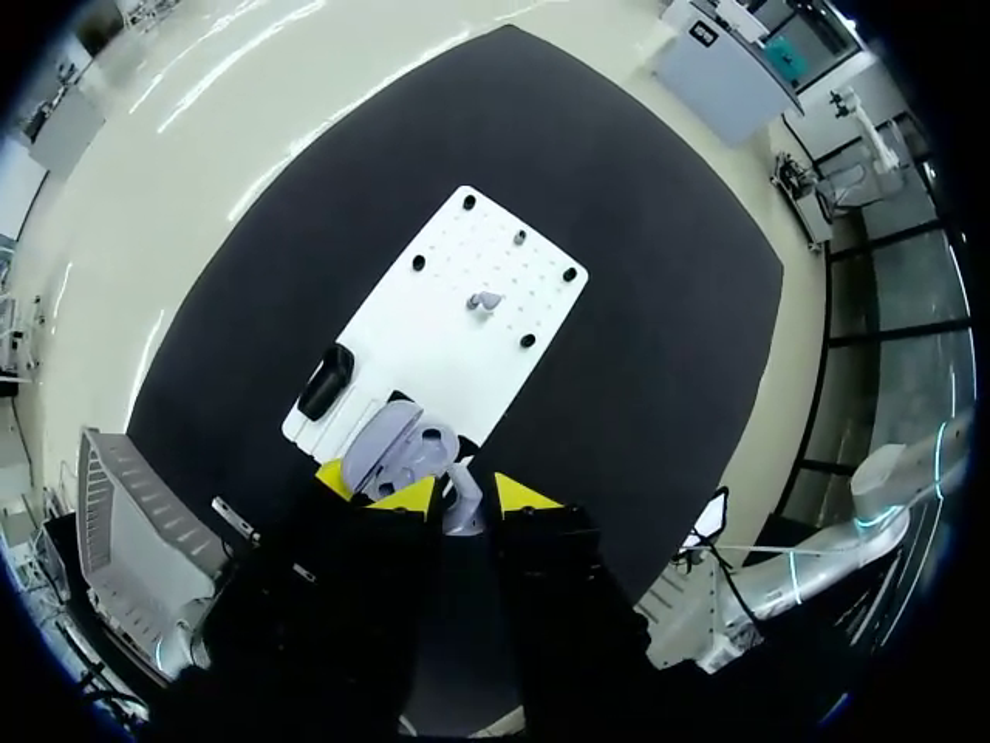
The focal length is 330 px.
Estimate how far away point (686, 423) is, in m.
0.327
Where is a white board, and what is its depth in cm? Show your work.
Position in the image: (458, 359)
Edge pixels: (364, 302), (509, 402)
Apparent size = √((509 − 364)² + (402 − 302)²) = 176 px
Physical size ≈ 15.7 cm
Depth = focal length × physical size ÷ apparent size = 330 × 15.7 ÷ 176 = 29.4 cm
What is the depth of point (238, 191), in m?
0.265
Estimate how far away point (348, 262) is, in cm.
28.0
